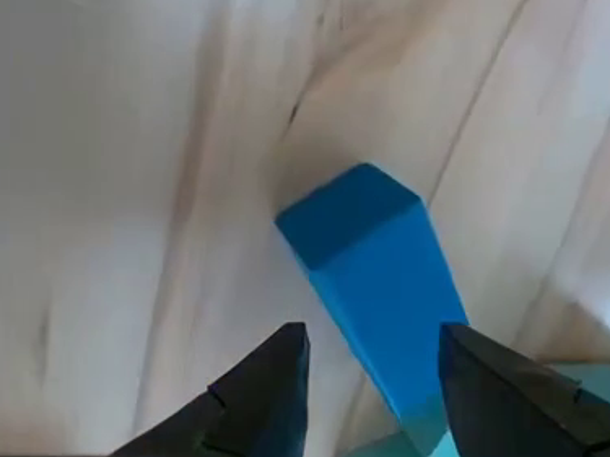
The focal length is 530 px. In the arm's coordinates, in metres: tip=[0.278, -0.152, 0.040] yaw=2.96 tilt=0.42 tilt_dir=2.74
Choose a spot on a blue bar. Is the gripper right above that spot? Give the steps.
Blue bar: pixel (381, 293)
Spot straight below the gripper: (348, 311)
Error right in the image ≈ 0.009 m
Error up in the image ≈ 0.003 m
Image right, in the arm's axes = (cos(yaw), sin(yaw)) = (cos(2.96), sin(2.96)) = (-0.984, 0.181)
Image up, in the arm's axes = (-sin(yaw), cos(yaw)) = (-0.181, -0.984)
Move = error right × image right + error up × image up = 0.009 × (-0.984, 0.181) + 0.003 × (-0.181, -0.984) = (-0.009, -0.001) m
New position = tip + move = (0.278, -0.152) + (-0.009, -0.001) = (0.269, -0.153) m
Length of the move = √((-0.009)² + (-0.001)²) = 0.009 m
Lined up (within 0.02 m)? 0.009 < 0.02, so yes
